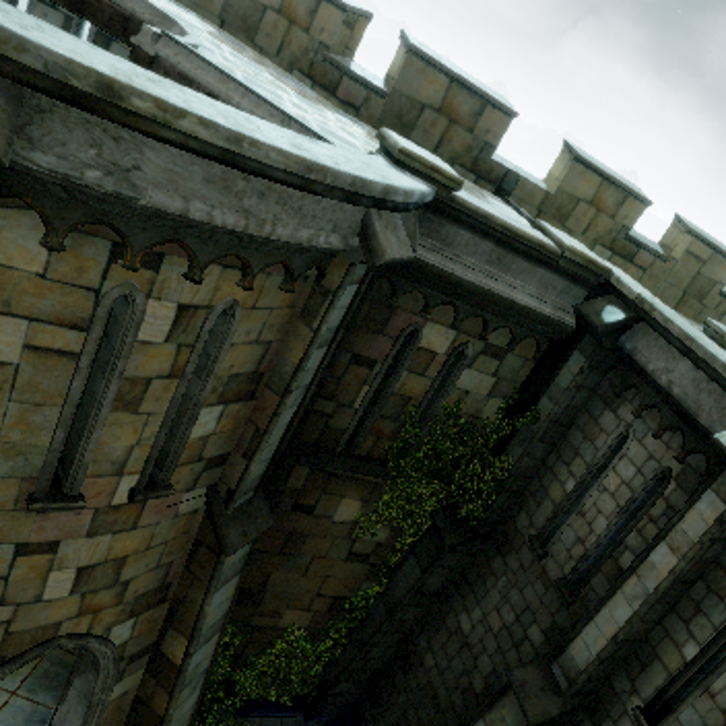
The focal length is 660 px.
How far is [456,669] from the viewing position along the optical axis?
11059mm

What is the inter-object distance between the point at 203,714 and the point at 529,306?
9.54 m

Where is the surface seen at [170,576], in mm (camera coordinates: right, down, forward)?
(-2579, 2957, 9282)

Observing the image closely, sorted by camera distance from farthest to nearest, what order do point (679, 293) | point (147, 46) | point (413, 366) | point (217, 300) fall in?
point (679, 293)
point (413, 366)
point (147, 46)
point (217, 300)

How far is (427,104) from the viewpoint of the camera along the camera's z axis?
12.0 metres

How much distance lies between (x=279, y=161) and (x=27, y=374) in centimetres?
291

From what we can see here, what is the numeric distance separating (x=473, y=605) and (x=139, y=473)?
21.3 ft

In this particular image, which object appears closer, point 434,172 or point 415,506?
point 434,172

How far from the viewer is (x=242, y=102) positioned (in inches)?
314

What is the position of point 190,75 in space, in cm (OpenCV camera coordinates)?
(-185, -319, 813)

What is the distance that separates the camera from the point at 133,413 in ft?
23.1

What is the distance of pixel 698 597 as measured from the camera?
7657 mm

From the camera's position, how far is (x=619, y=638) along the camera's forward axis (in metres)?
7.98

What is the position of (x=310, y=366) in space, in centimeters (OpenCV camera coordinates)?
(-59, 7, 830)

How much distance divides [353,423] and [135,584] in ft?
12.7

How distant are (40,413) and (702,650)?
25.6 feet

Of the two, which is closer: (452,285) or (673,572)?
(673,572)

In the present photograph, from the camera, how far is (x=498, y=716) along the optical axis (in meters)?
9.05

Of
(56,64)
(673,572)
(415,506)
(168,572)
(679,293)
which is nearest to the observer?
(56,64)

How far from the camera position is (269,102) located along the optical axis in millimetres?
7869

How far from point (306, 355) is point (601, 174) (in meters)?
8.65

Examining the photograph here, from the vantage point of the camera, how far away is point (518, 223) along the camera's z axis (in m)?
9.65
